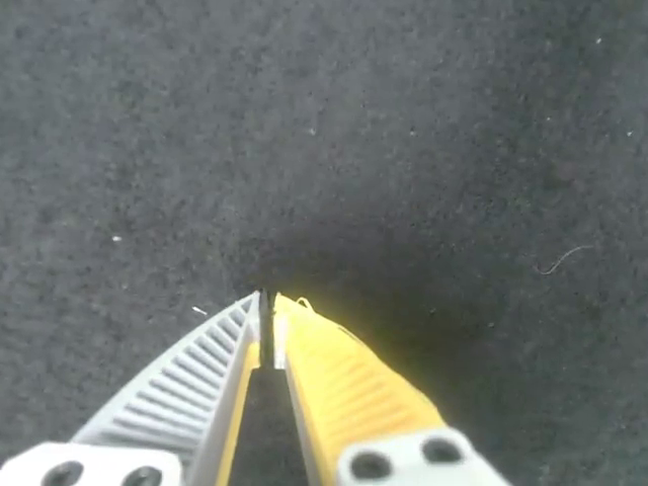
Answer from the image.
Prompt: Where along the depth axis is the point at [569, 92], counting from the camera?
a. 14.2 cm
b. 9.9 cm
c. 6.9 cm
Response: a. 14.2 cm

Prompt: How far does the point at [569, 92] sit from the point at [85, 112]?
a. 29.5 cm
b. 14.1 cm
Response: b. 14.1 cm

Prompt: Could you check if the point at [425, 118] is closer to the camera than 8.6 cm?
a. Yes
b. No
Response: b. No

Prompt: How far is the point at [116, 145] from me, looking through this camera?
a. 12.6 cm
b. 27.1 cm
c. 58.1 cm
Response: a. 12.6 cm

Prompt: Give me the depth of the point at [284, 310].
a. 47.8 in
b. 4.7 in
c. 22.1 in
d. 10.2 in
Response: b. 4.7 in

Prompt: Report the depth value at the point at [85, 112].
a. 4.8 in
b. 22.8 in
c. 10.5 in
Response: a. 4.8 in

